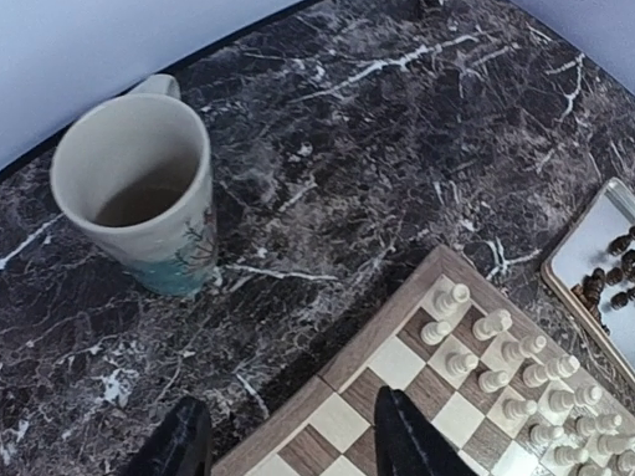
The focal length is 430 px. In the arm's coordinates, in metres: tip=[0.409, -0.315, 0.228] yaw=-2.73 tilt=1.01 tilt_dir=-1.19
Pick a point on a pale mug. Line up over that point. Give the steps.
Pale mug: at (139, 192)
Going straight down, the gripper lands at: (282, 429)
Offset right in the image ≈ -0.102 m
Offset up in the image ≈ 0.158 m
Image right, in the arm's axes = (cos(yaw), sin(yaw)) = (cos(-2.73), sin(-2.73)) = (-0.916, -0.400)
Image up, in the arm's axes = (-sin(yaw), cos(yaw)) = (0.400, -0.916)
Move = offset right * image right + offset up * image up = -0.102 * (-0.916, -0.400) + 0.158 * (0.400, -0.916) = (0.157, -0.104) m
Goal = tip + move = (0.409, -0.315) + (0.157, -0.104) = (0.566, -0.419) m
Distance to move = sqrt(0.157^2 + (-0.104)^2) = 0.188 m
Lined up before moving (within 0.02 m)? 0.188 >= 0.02, so no
